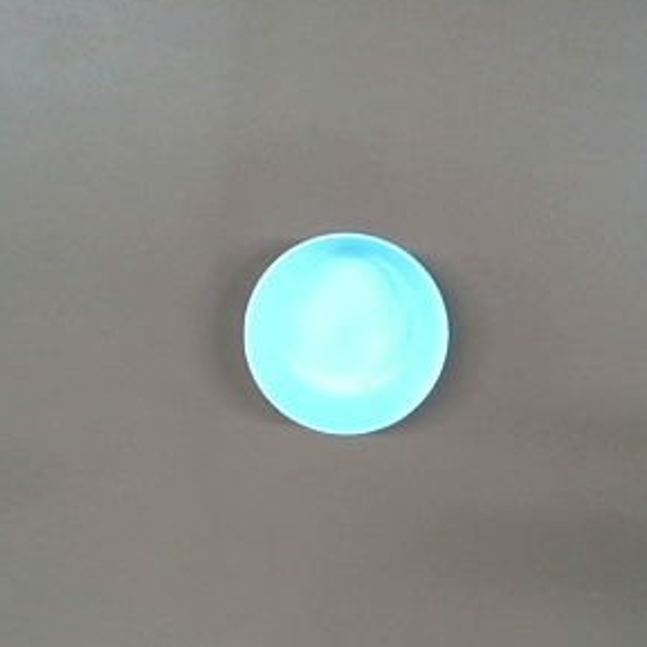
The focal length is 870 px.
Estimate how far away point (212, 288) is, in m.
0.542
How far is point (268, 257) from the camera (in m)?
0.538
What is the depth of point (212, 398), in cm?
55.5
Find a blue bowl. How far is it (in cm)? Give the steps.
Position in the image: (347, 322)
Endpoints: (245, 334), (448, 334)
Size in the image = 448 - 245 = 203 px
True size ≈ 12.1 cm
Distance from the camera = focal length * true size / size in the image = 870 * 12.1 / 203 = 51.9 cm
